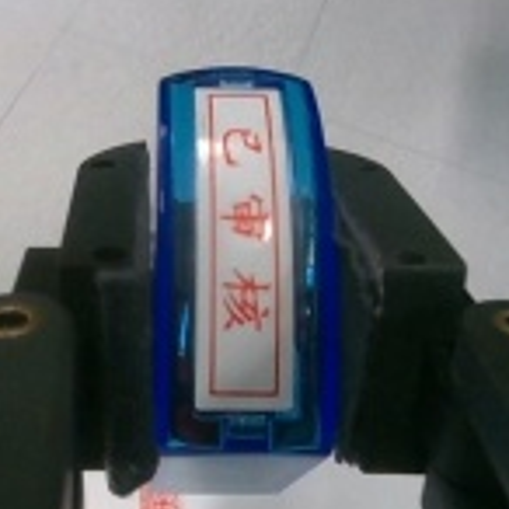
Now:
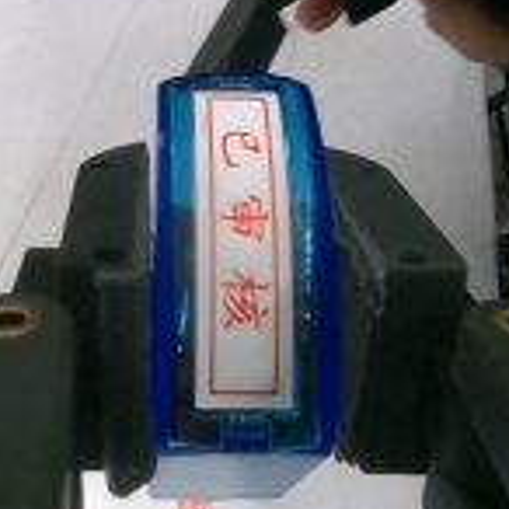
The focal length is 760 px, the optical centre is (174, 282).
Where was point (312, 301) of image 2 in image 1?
moved
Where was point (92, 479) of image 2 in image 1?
hidden
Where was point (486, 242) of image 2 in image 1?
out of view
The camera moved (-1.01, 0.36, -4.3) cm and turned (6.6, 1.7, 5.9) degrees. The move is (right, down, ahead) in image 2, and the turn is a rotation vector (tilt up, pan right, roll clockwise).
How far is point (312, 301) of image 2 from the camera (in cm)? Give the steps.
Match in image 1: it moved, so can't triangulate
Estimated depth ~ 9.6 cm
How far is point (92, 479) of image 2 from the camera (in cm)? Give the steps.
Match in image 1: hidden, so can't triangulate
Estimated depth ~ 24.6 cm
